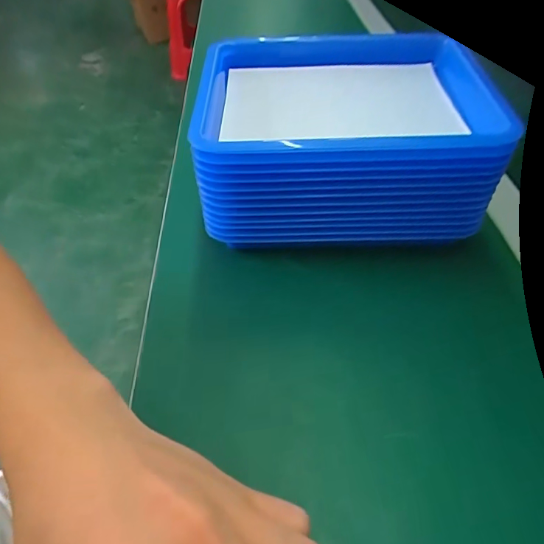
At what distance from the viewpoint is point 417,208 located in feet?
0.990

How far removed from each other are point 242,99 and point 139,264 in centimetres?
112.1

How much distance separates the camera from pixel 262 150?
0.266 meters

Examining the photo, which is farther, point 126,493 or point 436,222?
point 436,222

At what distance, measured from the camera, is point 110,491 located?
0.489ft

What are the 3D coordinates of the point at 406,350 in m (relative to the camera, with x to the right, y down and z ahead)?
(0.136, 0.079, 0.424)

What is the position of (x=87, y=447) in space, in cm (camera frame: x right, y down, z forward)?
(-7.2, 6.8, 16.2)

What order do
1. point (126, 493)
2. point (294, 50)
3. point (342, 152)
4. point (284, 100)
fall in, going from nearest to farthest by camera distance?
point (126, 493), point (342, 152), point (294, 50), point (284, 100)

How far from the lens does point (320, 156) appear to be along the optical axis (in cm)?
26.9

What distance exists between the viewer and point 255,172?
0.903 ft

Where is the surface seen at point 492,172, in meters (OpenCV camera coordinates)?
(0.148, -0.067, 0.281)

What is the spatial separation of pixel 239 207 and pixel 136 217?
4.657 feet

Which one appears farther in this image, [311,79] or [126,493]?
[311,79]

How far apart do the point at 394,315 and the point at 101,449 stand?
313 millimetres

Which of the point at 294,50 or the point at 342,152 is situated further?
the point at 294,50

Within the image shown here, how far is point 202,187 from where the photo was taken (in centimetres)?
29.4

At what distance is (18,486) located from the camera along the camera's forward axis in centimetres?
15.3

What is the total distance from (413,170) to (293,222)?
90 millimetres

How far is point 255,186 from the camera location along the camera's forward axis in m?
0.286

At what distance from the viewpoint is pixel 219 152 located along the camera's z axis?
0.889ft

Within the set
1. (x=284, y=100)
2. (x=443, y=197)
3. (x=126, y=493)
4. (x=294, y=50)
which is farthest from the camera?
(x=284, y=100)

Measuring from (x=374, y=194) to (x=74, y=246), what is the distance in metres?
1.449

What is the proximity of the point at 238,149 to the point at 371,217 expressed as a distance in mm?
109
